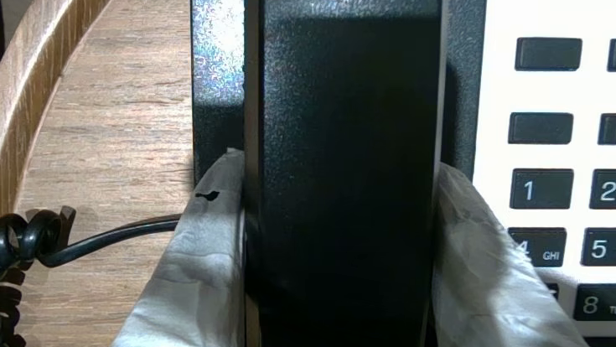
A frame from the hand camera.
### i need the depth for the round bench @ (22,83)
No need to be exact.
7 in

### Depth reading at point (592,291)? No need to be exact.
6 in

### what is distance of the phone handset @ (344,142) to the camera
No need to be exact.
4 in

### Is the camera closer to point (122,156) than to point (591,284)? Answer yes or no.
No

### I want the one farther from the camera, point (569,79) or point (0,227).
Point (0,227)

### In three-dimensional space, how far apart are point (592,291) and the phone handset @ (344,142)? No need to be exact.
3 in

